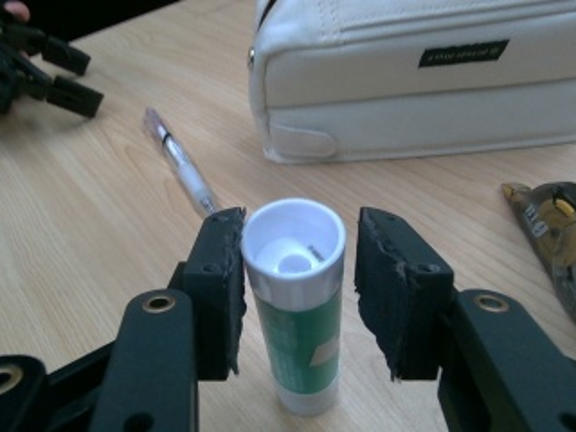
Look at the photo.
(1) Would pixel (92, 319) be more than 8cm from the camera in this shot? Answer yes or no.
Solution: Yes
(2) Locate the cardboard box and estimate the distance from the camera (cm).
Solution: Not in this picture
